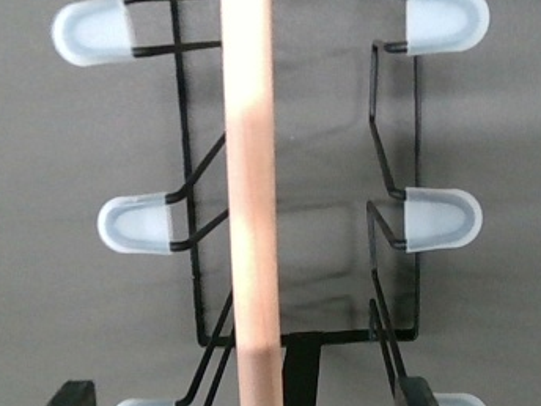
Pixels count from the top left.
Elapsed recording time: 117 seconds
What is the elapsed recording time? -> The elapsed recording time is 117 seconds.
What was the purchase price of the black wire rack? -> The price of the rack cannot be determined from the photo.
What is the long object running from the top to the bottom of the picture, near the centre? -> It appears to be a light-coloured wooden rod.
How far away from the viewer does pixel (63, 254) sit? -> 14.8 inches.
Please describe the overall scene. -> A black wire rack with pairs of prongs covered by translucent whitish caps stands against a plain grey surface. A long, light-coloured wooden rod passes vertically in front of it. Dark objects are partly visible near the bottom edge of the image.
